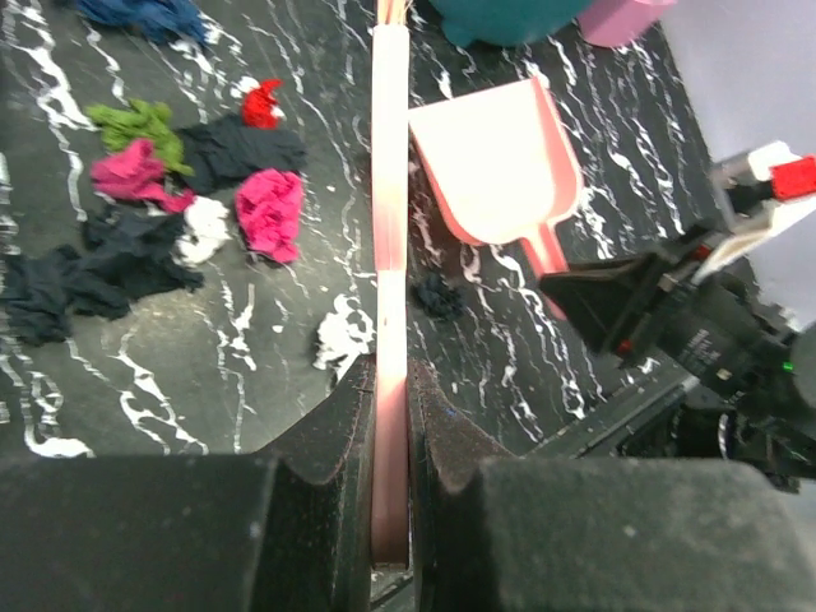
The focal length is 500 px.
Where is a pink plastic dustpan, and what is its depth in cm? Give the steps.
Position in the image: (494, 147)
Opposite edges: (474, 93), (542, 274)
Size in the image = sqrt((542 - 474)**2 + (274 - 93)**2) = 193 px
Physical size ~ 17.3 cm
Distance = focal length * physical size / size in the image = 500 * 17.3 / 193 = 44.8 cm
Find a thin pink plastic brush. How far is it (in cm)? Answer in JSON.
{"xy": [392, 45], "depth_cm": 13.7}
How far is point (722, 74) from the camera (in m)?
0.640
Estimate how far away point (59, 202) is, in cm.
33.1
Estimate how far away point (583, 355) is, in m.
0.517
